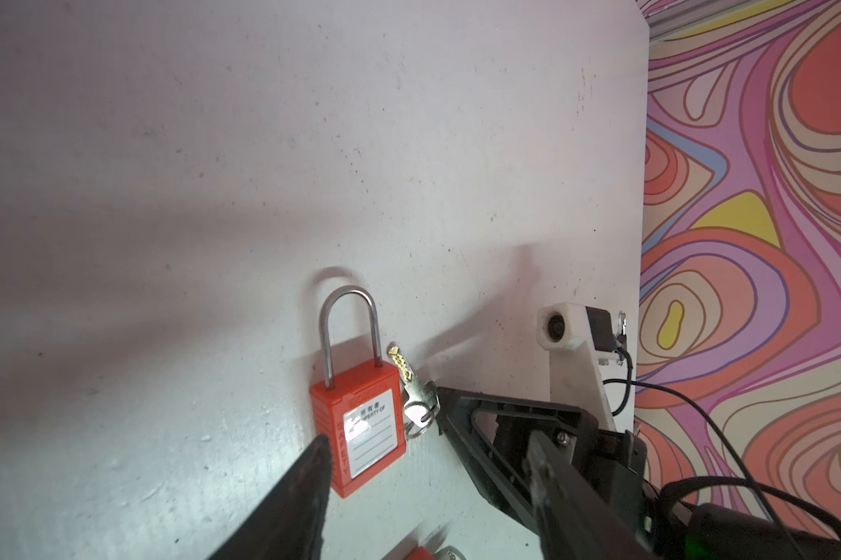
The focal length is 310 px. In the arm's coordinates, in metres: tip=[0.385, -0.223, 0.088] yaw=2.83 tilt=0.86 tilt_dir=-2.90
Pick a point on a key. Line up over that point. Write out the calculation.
Key: at (408, 380)
Spot straight below the gripper: (329, 395)
Offset right in the picture ≈ 0.058 m
Offset up in the picture ≈ -0.014 m (measured in the arm's xy plane; from this camera angle, the point appears above the landing spot)
Picture right, in the arm's axes = (cos(yaw), sin(yaw)) = (cos(2.83), sin(2.83)) = (-0.952, 0.307)
Picture up, in the arm's axes = (-sin(yaw), cos(yaw)) = (-0.307, -0.952)
Move = offset right × picture right + offset up × picture up = 0.058 × (-0.952, 0.307) + (-0.014) × (-0.307, -0.952) = (-0.051, 0.031) m
Target = tip + move = (0.385, -0.223) + (-0.051, 0.031) = (0.334, -0.192) m
Distance to move = √((-0.051)² + 0.031²) = 0.060 m
Lined up before moving (within 0.02 m)? 0.060 ≥ 0.02, so no
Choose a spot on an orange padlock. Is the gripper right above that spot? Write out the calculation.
Orange padlock: at (361, 432)
Spot straight below the gripper: (329, 395)
Offset right in the picture ≈ 0.014 m
Offset up in the picture ≈ -0.020 m
Picture right, in the arm's axes = (cos(yaw), sin(yaw)) = (cos(2.83), sin(2.83)) = (-0.952, 0.307)
Picture up, in the arm's axes = (-sin(yaw), cos(yaw)) = (-0.307, -0.952)
Move = offset right × picture right + offset up × picture up = 0.014 × (-0.952, 0.307) + (-0.020) × (-0.307, -0.952) = (-0.007, 0.023) m
Target = tip + move = (0.385, -0.223) + (-0.007, 0.023) = (0.378, -0.200) m
Distance to move = √((-0.007)² + 0.023²) = 0.024 m
Lined up (within 0.02 m)? 0.024 ≥ 0.02, so no
